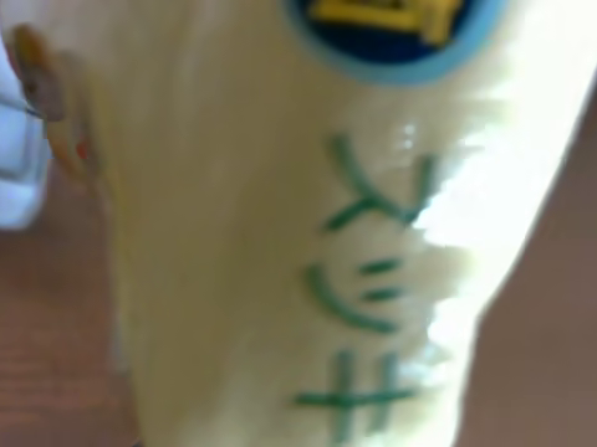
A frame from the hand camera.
Prompt: How far away from the viewer does the spot at (1, 241) sit, in millimeters? Say it as you would aloud.
Response: four hundred twenty-three millimetres

Prompt: How far away from the viewer does the spot at (31, 178) sit, in millimeters? Say it as you would aloud.
Response: four hundred eight millimetres

Prompt: How far away from the viewer does the spot at (44, 419) sit, in millimeters? Say it as you would aloud.
Response: three hundred eighty-three millimetres

Prompt: How far away from the viewer does the spot at (66, 186) sit, in millimeters? Say it as you would aloud.
Response: five hundred eight millimetres

Prompt: How far away from the viewer does the spot at (52, 246) sit, in millimeters? Say it as you would aloud.
Response: four hundred sixty-three millimetres

Prompt: How far away from the viewer does the spot at (69, 425) sit, in millimeters? Say it as you would aloud.
Response: three hundred ninety-eight millimetres

